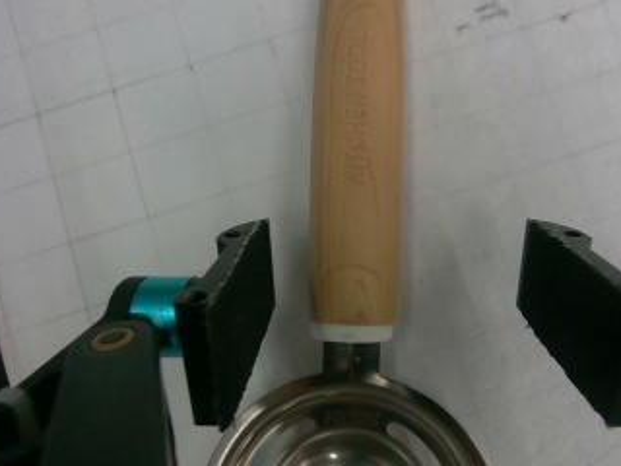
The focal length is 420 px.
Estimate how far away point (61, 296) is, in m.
0.119
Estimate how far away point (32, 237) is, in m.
0.121
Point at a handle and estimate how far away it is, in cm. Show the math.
Position in the image: (358, 84)
Edges: (311, 170), (400, 172)
Span in pixels = √((400 − 311)² + (172 − 170)²) = 89 px
True span ≈ 2.2 cm
Distance from the camera = focal length × true span / span in pixels = 420 × 2.2 / 89 = 10.4 cm
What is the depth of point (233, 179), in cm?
11.9
